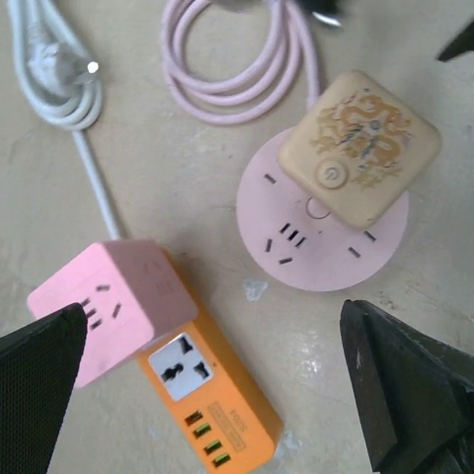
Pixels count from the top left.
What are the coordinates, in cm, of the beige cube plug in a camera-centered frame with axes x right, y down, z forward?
5.3, -4.1, 18.5
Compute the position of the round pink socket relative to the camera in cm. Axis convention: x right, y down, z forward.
4.7, 0.9, 25.6
